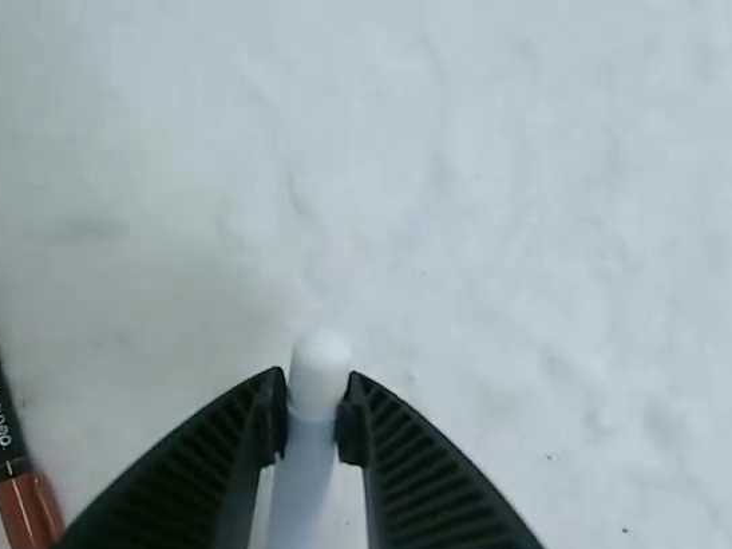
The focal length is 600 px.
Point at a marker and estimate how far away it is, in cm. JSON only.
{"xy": [320, 364], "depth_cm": 13.0}
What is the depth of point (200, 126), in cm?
16.5
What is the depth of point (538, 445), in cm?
17.7
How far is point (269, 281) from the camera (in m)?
0.17
